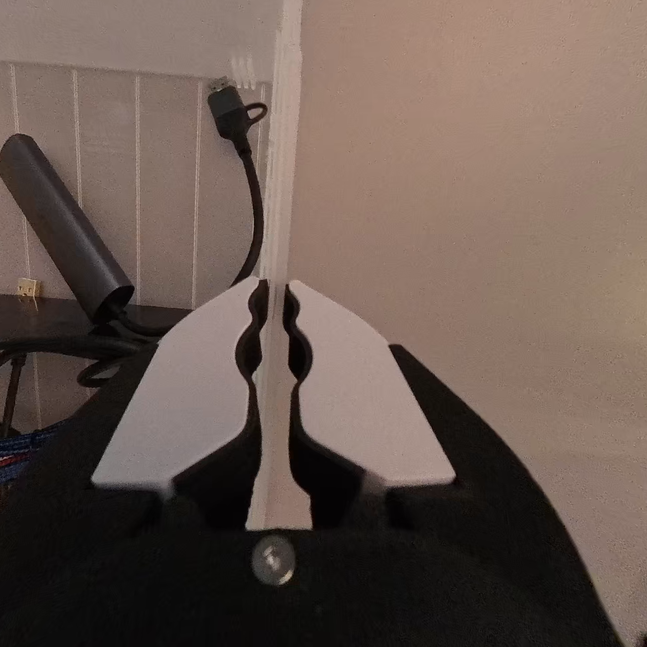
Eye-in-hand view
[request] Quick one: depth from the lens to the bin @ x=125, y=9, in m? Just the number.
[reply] 0.133
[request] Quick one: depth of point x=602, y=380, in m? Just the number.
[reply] 0.260
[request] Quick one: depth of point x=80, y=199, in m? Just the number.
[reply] 0.195
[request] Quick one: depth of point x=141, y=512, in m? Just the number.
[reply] 0.058
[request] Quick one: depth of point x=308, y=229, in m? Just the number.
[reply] 0.216
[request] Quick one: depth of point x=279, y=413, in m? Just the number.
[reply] 0.236
